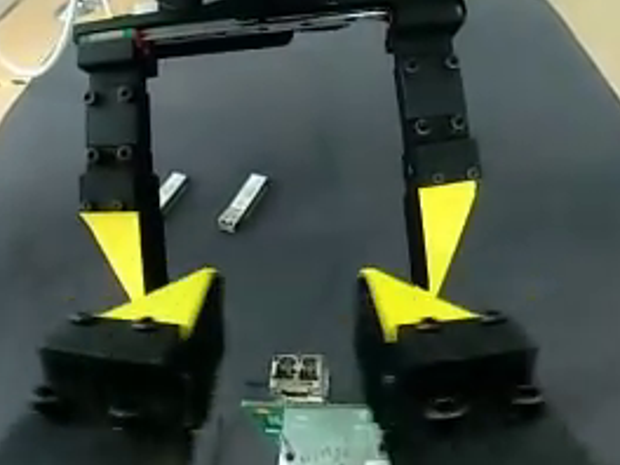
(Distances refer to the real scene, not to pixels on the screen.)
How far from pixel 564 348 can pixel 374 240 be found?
0.15m

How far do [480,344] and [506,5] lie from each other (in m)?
0.57

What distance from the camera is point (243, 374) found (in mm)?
303

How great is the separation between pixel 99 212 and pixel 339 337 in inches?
7.69

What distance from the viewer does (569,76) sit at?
0.43 meters

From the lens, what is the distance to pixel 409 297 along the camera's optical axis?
0.10 metres

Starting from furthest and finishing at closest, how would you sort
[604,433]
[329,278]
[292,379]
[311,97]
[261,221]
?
[311,97] → [261,221] → [329,278] → [604,433] → [292,379]

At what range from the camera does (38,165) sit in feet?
1.46

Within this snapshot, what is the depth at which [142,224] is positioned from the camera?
15.5cm

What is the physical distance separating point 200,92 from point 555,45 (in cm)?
38.8

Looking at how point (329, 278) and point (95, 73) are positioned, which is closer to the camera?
point (95, 73)

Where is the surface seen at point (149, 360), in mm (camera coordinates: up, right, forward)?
(-22, -26, 78)

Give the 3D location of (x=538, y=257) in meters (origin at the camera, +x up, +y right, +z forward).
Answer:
(-0.025, 0.158, 0.323)

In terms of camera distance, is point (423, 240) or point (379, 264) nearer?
point (423, 240)

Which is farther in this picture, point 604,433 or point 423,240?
point 604,433

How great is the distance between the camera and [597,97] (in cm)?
40.8

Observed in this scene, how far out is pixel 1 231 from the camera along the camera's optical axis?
15.52 inches

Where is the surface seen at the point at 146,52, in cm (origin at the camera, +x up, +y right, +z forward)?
(6.0, -5.7, 15.6)

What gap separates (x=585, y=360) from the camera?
10.66 inches

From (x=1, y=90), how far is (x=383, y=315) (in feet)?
8.09

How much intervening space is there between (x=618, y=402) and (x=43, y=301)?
15.75 inches

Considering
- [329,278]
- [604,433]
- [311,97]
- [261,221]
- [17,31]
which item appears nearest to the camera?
[604,433]

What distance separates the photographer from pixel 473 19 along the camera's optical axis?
20.20 inches
